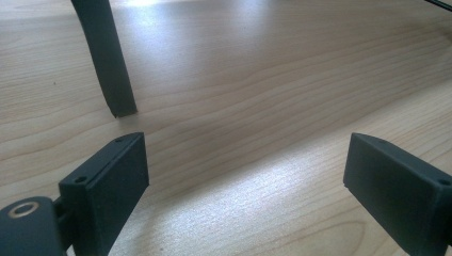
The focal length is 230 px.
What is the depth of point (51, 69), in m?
0.171
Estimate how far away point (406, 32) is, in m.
0.269
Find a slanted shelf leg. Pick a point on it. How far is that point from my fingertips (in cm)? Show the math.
Where the fingertips would meet: at (245, 143), depth ≈ 11.4 cm
Slanted shelf leg: at (93, 10), depth ≈ 9.4 cm
Forward = object depth - fingertip depth = 9.4 - 11.4 = -2.0 cm
Right of the fingertips ≈ -6.4 cm
Down from the fingertips ≈ -5.6 cm
Distance = sqrt(forward^2 + right^2 + down^2) = sqrt((-2.0)^2 + (-6.4)^2 + (-5.6)^2) = 8.7 cm
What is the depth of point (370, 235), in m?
0.115
